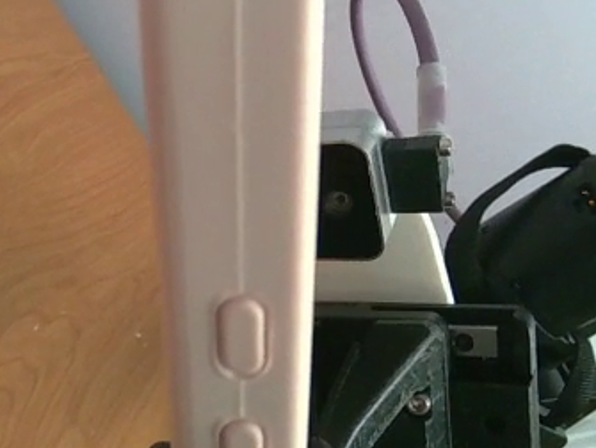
Find the depth of the surface at x=130, y=114. Give it in centimeters.
73.5 cm.
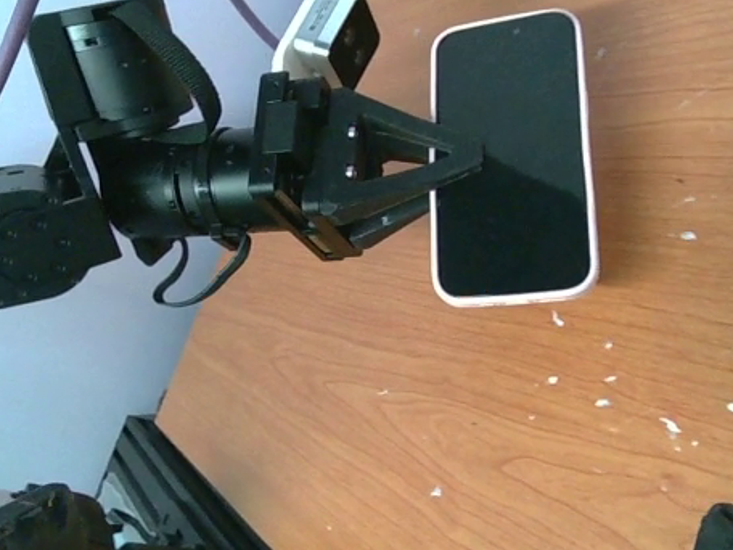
Find the depth of the surface at x=251, y=325. Give it in centimeters.
57.4 cm.
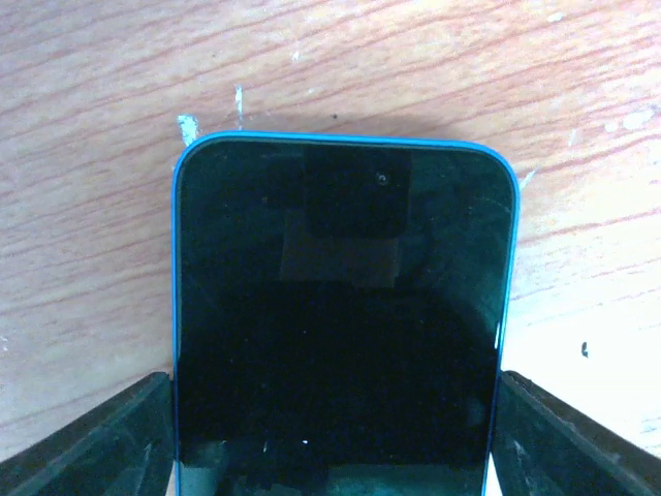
Find the depth of the surface at x=249, y=211. Give it in centimeters.
8.2 cm.
